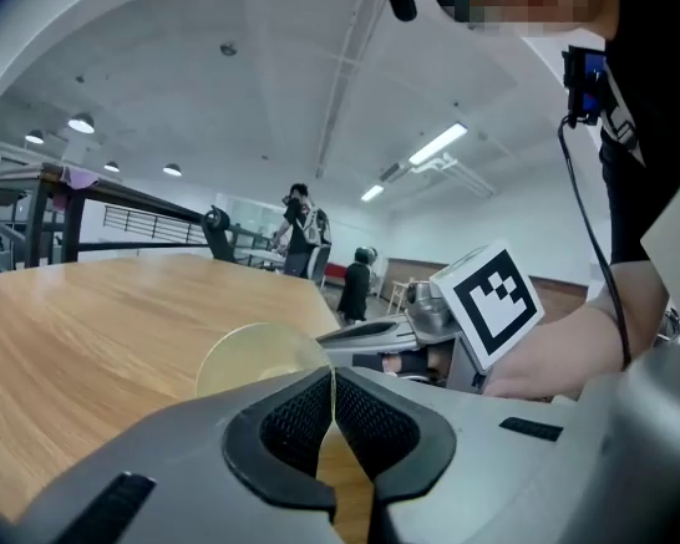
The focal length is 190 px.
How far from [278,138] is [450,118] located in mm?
3652

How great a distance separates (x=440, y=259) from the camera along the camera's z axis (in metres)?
4.15

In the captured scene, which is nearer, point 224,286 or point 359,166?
point 224,286

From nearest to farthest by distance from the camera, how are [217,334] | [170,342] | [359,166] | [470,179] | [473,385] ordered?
[473,385], [170,342], [217,334], [470,179], [359,166]

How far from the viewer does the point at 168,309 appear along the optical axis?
278 millimetres

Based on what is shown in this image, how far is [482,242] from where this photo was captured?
3.14 m

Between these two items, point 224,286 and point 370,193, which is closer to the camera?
point 224,286

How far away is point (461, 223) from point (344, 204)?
3.50 metres

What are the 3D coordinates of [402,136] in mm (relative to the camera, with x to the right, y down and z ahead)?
(1195, -2528, 3012)

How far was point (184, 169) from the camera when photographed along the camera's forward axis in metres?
4.21

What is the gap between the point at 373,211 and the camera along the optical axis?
241.30 inches

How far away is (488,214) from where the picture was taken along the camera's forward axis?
10.036 ft

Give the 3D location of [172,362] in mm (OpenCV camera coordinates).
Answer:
(-202, 111, 165)

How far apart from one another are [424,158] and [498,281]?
3.44m

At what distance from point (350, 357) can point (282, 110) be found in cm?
432.6

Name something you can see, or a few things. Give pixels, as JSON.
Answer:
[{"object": "cup", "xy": [253, 355]}]

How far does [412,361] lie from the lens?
124mm

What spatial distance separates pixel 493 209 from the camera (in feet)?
9.71
